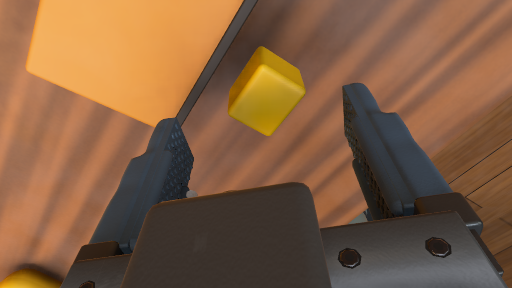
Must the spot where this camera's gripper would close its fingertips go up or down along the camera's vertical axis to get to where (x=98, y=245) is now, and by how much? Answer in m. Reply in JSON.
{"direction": "down", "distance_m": 0.041}

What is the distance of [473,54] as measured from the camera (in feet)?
0.746

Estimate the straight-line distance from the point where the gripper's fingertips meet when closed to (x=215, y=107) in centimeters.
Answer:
10.4

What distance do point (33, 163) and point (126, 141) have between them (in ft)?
0.314

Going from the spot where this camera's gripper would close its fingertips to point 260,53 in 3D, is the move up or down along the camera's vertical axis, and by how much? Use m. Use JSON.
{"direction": "up", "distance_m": 0.039}

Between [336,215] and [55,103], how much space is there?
0.928ft

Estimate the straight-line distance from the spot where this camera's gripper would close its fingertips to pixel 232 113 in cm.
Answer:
2.1

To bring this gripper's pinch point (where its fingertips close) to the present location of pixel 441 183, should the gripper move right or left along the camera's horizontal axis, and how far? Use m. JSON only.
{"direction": "right", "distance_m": 0.049}

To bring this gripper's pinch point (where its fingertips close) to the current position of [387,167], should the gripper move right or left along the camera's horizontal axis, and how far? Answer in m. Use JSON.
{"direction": "right", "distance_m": 0.038}

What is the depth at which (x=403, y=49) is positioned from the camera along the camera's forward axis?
0.738 ft

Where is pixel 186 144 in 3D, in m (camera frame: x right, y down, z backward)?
(-0.036, 0.000, -0.160)

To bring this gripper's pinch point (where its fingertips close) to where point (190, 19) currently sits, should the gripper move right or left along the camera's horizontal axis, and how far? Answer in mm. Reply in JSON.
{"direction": "left", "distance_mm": 37}

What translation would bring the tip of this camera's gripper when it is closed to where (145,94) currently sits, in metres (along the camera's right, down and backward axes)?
(-0.069, -0.020, -0.028)

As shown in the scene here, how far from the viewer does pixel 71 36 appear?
0.162 m

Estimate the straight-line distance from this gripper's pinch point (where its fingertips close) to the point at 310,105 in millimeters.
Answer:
105

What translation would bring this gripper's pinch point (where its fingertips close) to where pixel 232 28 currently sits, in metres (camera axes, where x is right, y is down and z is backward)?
(-0.015, -0.050, -0.004)

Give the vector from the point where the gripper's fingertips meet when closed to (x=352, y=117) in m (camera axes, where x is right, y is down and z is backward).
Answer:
(0.037, -0.001, 0.028)

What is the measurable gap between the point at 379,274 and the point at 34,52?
193 millimetres

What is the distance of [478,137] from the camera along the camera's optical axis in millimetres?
1195

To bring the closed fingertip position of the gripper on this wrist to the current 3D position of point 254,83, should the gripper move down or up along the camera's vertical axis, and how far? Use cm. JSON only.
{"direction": "up", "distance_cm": 2.1}
